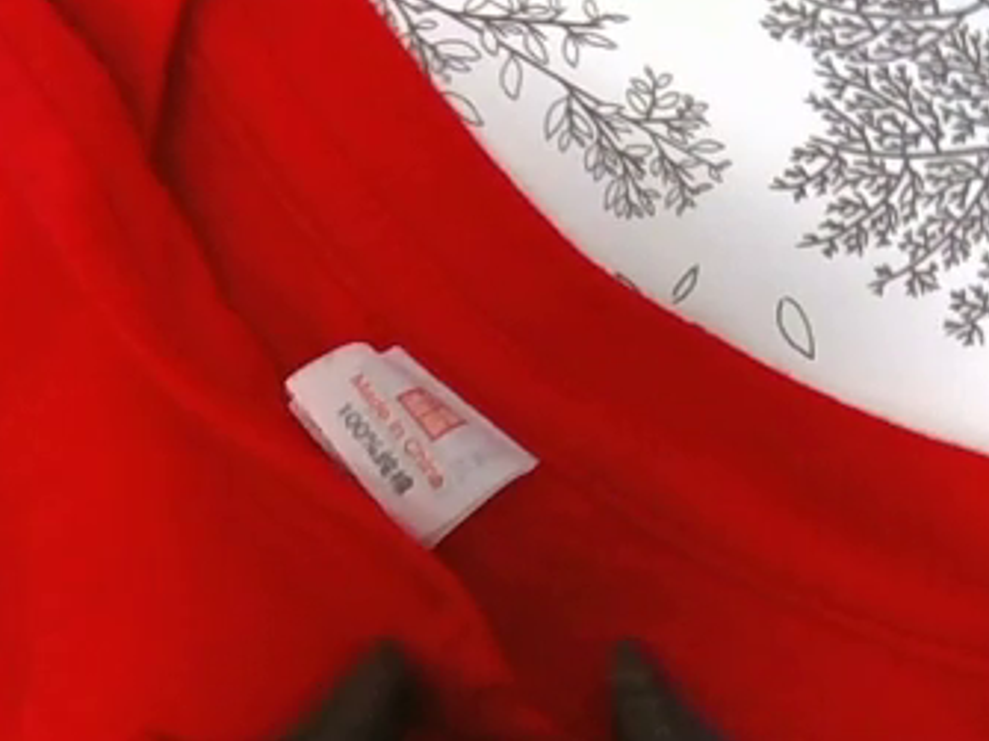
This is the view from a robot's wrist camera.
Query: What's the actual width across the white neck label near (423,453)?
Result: roughly 1.6cm
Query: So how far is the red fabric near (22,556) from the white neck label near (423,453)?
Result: roughly 5.7cm
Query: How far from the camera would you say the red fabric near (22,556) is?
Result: roughly 15.5cm
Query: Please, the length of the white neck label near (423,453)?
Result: roughly 2.8cm
